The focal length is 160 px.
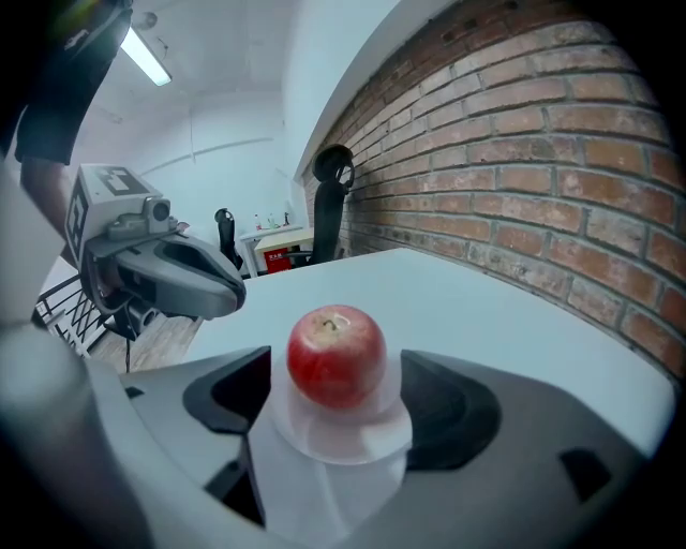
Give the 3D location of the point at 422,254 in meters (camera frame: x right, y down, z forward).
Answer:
(0.265, -0.059, 0.482)

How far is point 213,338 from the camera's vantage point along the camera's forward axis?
0.710ft

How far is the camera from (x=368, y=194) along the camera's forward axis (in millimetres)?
723

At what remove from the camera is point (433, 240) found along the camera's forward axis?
17.54 inches

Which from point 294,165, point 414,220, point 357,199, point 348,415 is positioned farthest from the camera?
point 294,165

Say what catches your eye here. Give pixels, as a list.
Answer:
- apple (334,357)
- plate (345,443)

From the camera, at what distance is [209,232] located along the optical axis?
1.88m

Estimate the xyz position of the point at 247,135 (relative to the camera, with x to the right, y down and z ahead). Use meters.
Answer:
(-1.291, -1.912, 1.650)

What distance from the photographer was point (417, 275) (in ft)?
1.18

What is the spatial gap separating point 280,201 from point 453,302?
2414mm

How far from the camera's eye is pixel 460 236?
35.7cm

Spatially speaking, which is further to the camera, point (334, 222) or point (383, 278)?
point (334, 222)

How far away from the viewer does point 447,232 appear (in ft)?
1.28

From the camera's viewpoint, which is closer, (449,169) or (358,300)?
(358,300)

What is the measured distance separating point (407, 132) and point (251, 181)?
7.340 ft

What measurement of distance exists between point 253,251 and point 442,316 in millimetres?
2279

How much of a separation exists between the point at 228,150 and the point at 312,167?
7.241 ft

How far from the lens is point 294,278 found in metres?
0.41
